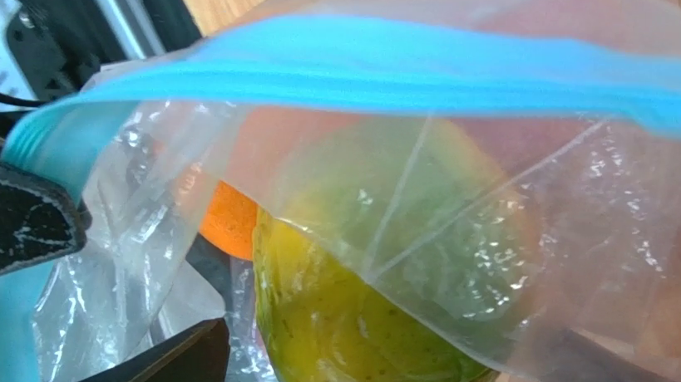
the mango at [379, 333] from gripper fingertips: 3.2 centimetres
